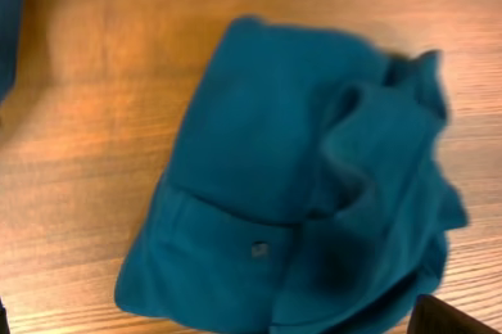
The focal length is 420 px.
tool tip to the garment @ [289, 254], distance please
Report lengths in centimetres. Close to 20.1 cm.
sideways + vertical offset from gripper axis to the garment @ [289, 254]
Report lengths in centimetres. Move the gripper 5.4 cm to the right and 10.8 cm down.
